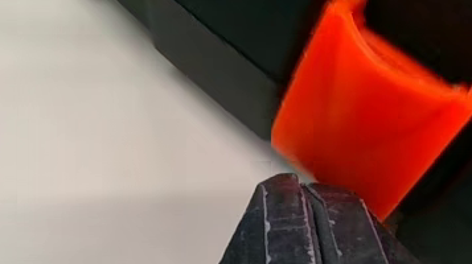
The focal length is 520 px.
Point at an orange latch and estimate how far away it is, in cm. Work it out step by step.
Location: (377, 115)
Opposite edges: (300, 56), (444, 152)
Size in the image = √((444 − 300)² + (152 − 56)²) = 173 px
Physical size ≈ 2.7 cm
Depth = focal length × physical size / size in the image = 520 × 2.7 / 173 = 8.1 cm
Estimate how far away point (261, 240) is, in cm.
7.2
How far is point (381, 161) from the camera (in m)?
0.081
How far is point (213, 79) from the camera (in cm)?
11.8
